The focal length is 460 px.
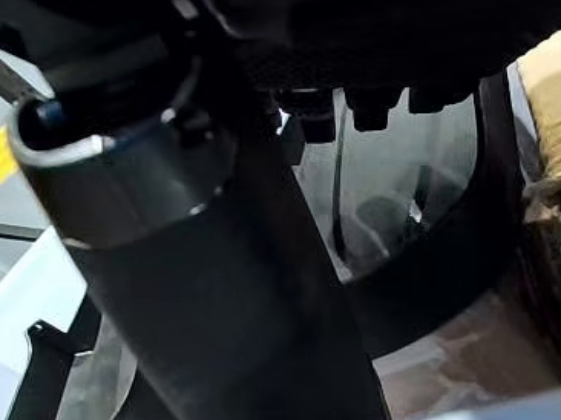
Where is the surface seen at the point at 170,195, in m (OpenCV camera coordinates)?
(-0.013, -0.002, 0.056)

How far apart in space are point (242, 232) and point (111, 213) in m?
0.015

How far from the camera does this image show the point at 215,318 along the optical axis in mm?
62

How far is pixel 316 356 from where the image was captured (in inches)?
2.75

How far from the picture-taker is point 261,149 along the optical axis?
0.206ft

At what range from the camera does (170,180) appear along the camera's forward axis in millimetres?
56

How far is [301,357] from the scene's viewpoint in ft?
0.224

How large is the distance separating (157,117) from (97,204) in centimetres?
1.2

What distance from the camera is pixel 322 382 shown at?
0.236 ft

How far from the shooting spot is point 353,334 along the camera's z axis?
7.7 cm

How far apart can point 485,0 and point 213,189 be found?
38 mm

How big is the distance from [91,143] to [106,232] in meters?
0.010

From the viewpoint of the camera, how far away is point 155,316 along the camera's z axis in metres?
0.062

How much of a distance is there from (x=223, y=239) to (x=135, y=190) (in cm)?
1.1

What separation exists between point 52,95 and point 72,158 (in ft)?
0.034

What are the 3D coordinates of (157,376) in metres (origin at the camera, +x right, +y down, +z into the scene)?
(-0.018, 0.024, 0.068)

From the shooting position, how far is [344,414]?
7.7 cm

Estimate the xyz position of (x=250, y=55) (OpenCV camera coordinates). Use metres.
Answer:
(-0.004, -0.020, 0.064)
